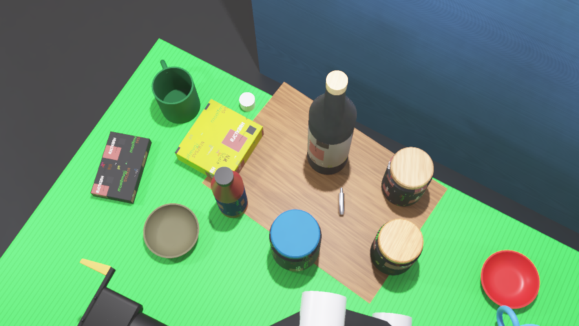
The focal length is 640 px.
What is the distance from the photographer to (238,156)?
1.135 metres

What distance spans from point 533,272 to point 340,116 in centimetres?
44.1

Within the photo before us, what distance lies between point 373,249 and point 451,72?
1.926 feet

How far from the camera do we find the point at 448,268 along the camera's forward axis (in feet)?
3.618

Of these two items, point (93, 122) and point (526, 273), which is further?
point (93, 122)

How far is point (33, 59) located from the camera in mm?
2063

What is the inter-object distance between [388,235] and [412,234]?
0.129 ft

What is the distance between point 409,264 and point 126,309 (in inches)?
17.37

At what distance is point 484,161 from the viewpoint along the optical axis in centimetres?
176.2

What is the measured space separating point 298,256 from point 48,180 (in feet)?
3.896

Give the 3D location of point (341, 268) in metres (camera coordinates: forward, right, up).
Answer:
(1.104, 0.090, -0.183)

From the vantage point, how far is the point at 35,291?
109.8 cm

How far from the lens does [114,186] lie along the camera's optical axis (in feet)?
3.732

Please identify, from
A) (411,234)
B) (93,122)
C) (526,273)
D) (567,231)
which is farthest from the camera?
(93,122)

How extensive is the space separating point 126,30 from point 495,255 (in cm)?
147.1

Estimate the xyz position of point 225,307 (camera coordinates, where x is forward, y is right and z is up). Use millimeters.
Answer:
(1085, -110, -247)

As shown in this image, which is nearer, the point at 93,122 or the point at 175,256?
the point at 175,256

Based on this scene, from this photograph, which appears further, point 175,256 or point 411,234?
point 175,256

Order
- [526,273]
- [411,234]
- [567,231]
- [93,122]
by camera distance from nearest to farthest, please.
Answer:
[411,234], [526,273], [567,231], [93,122]

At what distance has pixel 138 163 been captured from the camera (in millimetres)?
1152

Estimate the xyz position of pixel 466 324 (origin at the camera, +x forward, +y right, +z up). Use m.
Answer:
(1.071, 0.299, -0.272)

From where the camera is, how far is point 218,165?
3.707ft

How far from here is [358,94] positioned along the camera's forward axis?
71.30 inches
